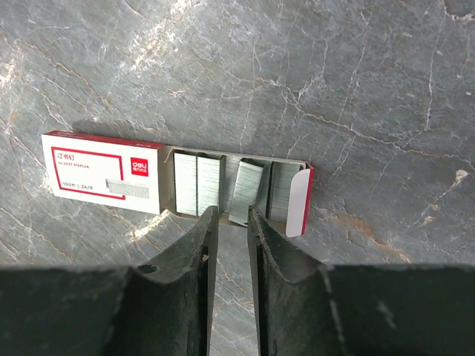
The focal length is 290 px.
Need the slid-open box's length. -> 14.7 cm
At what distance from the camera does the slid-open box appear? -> 15.4 cm
